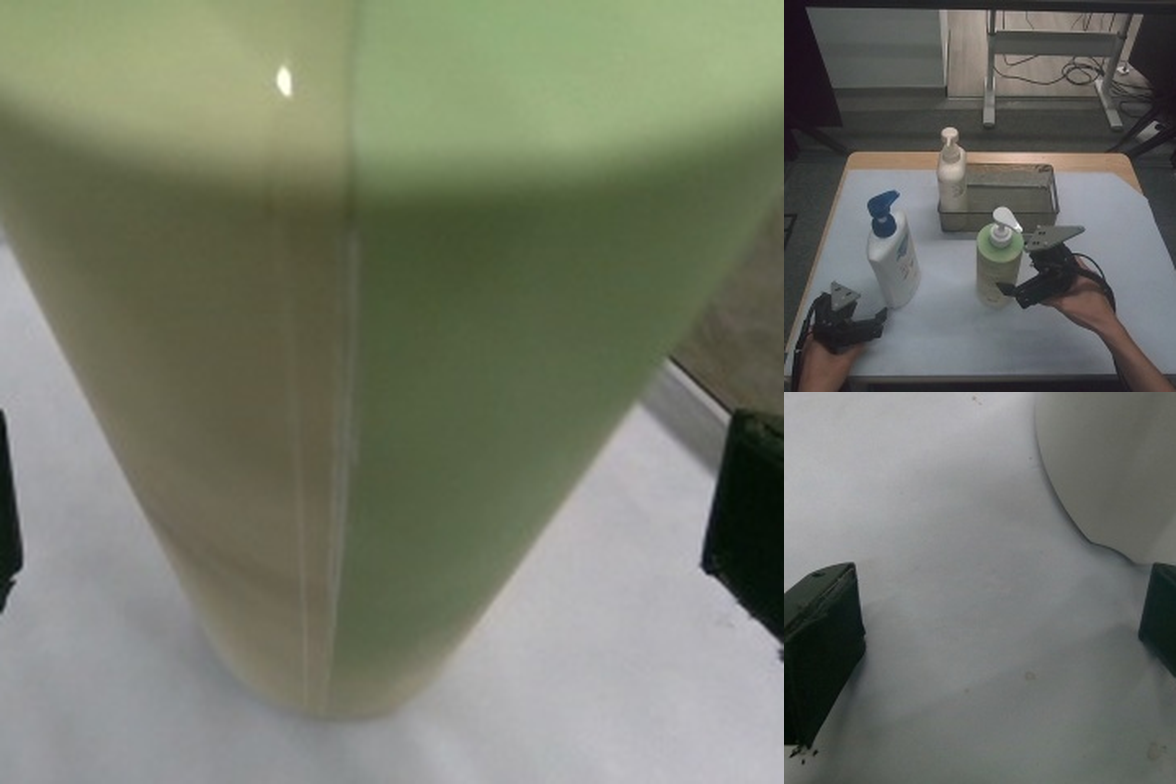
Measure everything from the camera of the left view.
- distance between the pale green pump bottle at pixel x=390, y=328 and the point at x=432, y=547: 4.6 cm.
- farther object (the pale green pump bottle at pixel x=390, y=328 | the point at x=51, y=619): The point at x=51, y=619.
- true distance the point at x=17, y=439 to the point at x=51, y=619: 6.4 cm.
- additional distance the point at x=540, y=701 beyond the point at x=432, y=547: 10.3 cm.
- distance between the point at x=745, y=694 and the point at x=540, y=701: 5.5 cm.
